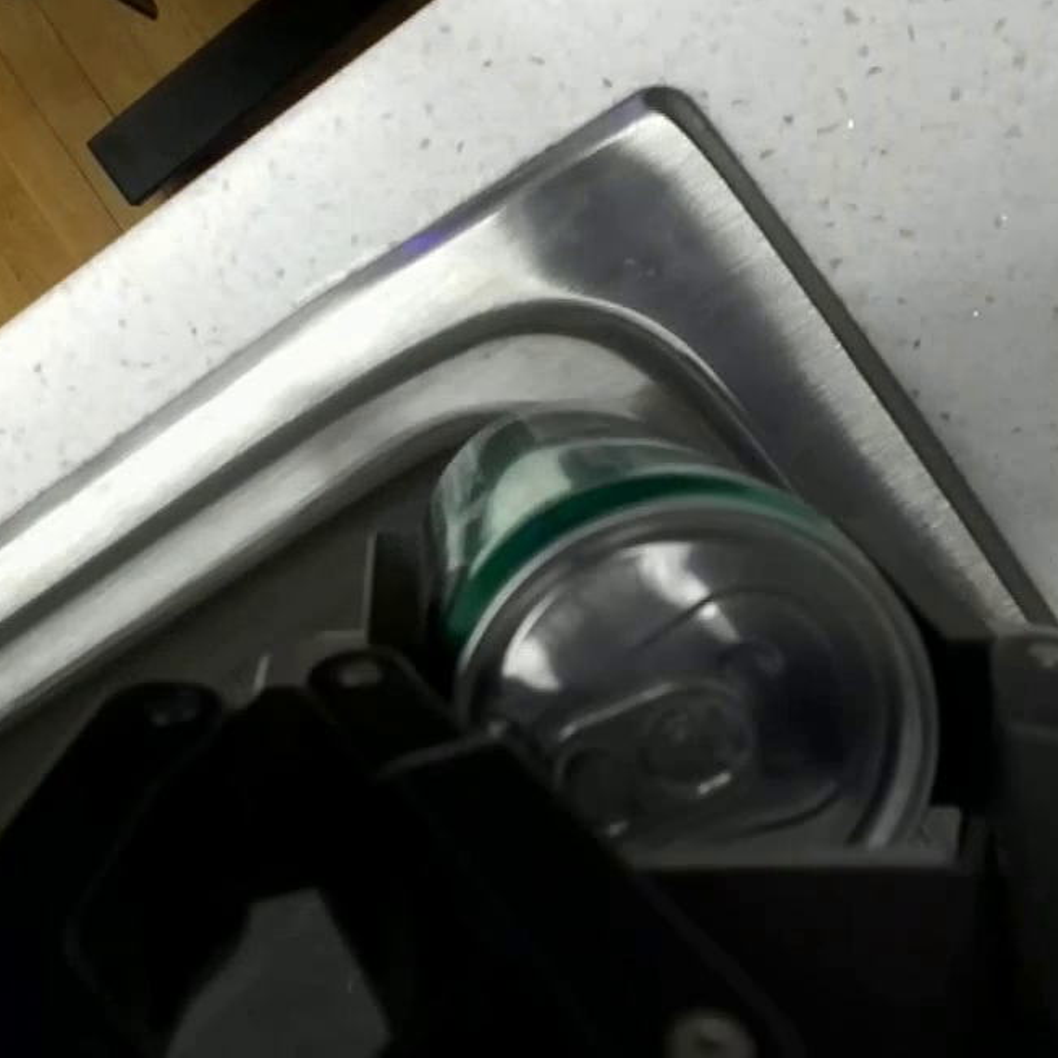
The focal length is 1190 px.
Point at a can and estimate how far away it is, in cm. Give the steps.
Position in the image: (680, 634)
Opposite edges: (441, 630), (915, 627)
Span in the image = sqrt((915 - 441)**2 + (630 - 627)**2) = 474 px
True span ~ 5.5 cm
Depth = focal length * true span / span in the image = 1190 * 5.5 / 474 = 13.8 cm
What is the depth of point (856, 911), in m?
0.092
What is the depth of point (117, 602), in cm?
26.9
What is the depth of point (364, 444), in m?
0.269
